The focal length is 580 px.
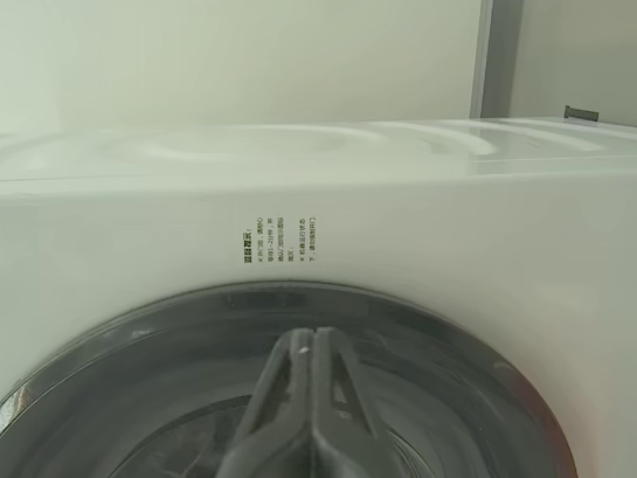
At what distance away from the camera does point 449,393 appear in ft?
1.339

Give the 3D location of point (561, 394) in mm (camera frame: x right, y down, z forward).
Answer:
(189, 120, 428)

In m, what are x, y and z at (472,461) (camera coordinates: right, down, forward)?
(0.121, 0.173, 0.427)

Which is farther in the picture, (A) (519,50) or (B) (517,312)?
(A) (519,50)

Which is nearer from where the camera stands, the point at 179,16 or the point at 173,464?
the point at 173,464

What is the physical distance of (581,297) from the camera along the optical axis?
1.356 feet

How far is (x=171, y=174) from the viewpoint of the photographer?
39.2cm

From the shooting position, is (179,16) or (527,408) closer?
(527,408)

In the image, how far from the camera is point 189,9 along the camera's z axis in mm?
910

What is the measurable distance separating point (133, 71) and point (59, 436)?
667 mm

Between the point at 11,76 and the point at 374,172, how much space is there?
0.721m

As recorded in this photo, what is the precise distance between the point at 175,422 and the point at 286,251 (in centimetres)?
15.6

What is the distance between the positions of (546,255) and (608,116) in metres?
0.462

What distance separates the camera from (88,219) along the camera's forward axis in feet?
1.200

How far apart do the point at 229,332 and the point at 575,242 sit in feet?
0.815

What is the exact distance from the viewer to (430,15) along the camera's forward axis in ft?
3.140

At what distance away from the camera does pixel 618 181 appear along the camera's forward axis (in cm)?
39.7

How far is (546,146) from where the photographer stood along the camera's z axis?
51.1 cm

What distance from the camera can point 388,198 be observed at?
38.3cm

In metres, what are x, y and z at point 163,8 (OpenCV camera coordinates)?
(-0.225, -0.330, 0.906)

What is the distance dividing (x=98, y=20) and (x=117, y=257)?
0.643m
